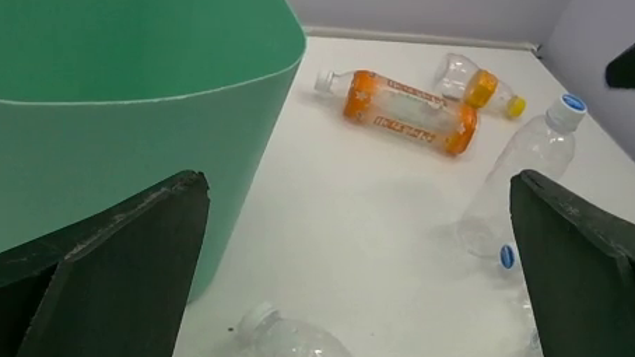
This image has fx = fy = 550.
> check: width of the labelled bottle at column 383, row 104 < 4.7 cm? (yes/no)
no
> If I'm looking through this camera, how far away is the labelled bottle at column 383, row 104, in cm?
69.3 cm
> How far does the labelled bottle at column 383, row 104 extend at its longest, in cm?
21.3 cm
